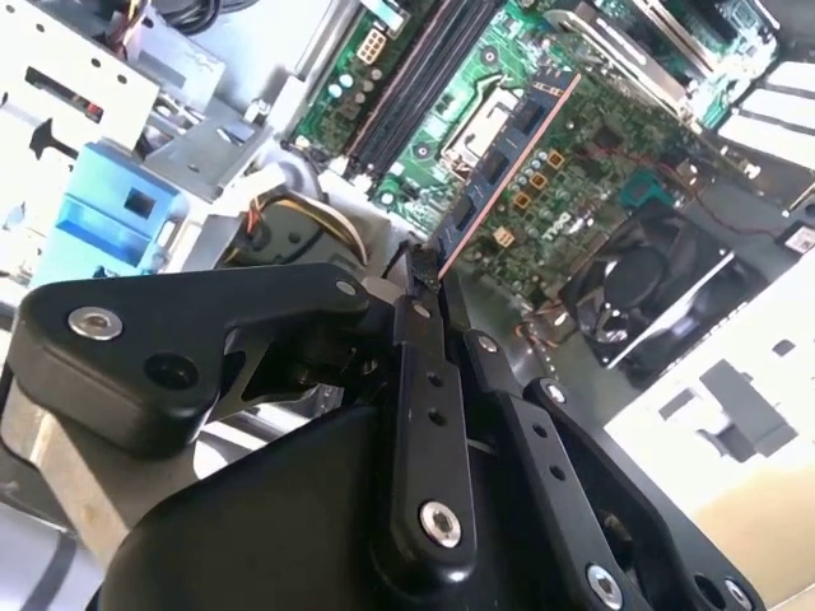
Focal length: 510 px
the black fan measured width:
9cm
